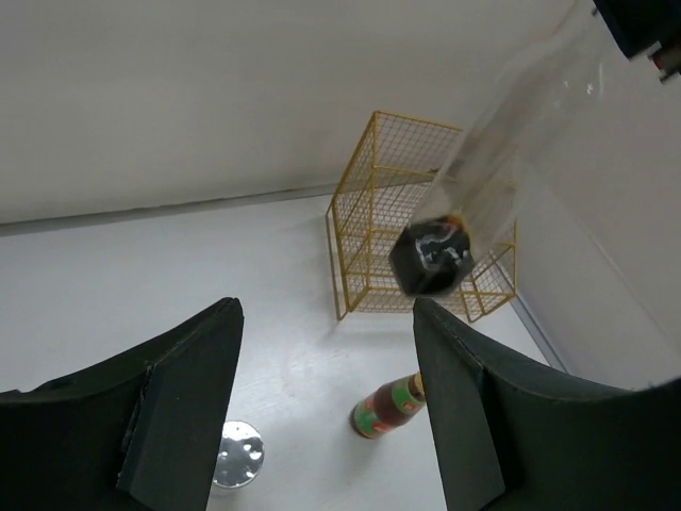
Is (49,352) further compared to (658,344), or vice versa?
(658,344)

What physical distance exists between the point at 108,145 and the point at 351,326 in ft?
1.395

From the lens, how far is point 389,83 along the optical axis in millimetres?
663

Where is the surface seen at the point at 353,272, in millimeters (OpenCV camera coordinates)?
(17, 18, 701)

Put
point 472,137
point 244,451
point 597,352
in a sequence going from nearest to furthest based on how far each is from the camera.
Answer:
1. point 472,137
2. point 244,451
3. point 597,352

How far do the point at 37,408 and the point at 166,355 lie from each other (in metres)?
0.041

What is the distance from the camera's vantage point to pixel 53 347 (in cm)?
50.3

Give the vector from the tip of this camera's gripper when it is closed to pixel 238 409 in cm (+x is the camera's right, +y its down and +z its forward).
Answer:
(-13.0, 17.5, 38.8)

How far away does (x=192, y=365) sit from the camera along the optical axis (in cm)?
10.0

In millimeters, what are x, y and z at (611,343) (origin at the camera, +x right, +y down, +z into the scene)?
(487, 149, 750)

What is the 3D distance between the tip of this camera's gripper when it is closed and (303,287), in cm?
52.1

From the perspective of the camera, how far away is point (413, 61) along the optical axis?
0.644m

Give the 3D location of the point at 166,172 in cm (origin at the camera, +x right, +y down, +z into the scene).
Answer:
(-26.4, -13.2, 61.8)

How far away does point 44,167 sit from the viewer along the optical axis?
522 millimetres

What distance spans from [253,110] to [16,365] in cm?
43.6

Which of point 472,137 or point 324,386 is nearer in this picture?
point 472,137

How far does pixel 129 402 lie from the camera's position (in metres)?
0.071

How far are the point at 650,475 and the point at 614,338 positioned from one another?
0.851 meters

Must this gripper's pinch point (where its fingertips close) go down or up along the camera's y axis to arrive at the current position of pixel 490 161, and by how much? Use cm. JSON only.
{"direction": "up", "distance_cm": 8.5}

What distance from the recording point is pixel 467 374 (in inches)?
3.38

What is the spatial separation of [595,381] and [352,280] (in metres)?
0.497

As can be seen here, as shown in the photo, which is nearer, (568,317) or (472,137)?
(472,137)

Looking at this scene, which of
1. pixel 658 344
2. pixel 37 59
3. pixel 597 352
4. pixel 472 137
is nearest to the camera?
pixel 472 137

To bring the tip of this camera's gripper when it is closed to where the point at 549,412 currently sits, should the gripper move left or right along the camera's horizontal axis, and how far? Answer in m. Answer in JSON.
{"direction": "right", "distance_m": 0.032}

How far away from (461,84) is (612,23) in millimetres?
585

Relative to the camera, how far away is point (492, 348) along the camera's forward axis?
0.312 ft

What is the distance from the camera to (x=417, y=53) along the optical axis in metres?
0.636
